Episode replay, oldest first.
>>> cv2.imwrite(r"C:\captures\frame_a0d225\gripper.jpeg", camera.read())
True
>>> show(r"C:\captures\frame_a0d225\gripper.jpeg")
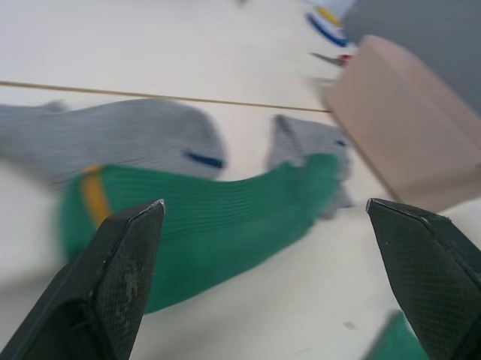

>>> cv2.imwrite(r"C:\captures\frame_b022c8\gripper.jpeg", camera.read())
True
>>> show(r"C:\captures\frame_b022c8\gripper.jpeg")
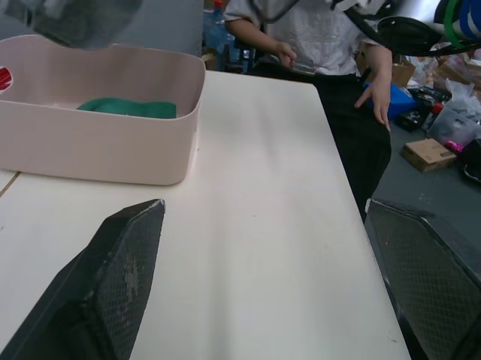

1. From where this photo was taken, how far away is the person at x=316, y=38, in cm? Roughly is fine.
97
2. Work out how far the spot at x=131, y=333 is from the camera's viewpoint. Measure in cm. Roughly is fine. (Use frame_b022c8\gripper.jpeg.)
7
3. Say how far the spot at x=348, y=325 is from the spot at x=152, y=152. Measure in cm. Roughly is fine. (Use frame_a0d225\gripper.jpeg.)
19
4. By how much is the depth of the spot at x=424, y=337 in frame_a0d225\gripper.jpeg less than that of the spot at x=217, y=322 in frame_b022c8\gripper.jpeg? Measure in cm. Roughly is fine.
17
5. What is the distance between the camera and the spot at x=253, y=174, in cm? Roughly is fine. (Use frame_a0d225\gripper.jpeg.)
26
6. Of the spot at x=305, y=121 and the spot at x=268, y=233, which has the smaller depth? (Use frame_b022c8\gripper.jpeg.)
spot at x=268, y=233
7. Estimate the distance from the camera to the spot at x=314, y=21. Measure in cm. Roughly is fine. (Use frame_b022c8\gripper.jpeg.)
95
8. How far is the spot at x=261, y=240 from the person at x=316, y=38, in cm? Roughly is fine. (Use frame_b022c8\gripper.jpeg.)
88
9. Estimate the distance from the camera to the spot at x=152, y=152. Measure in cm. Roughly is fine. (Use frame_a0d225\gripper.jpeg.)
20
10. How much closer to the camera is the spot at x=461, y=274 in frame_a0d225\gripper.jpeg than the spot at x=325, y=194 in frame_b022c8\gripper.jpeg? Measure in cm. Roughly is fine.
31
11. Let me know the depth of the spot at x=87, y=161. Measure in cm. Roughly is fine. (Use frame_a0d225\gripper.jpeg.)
17
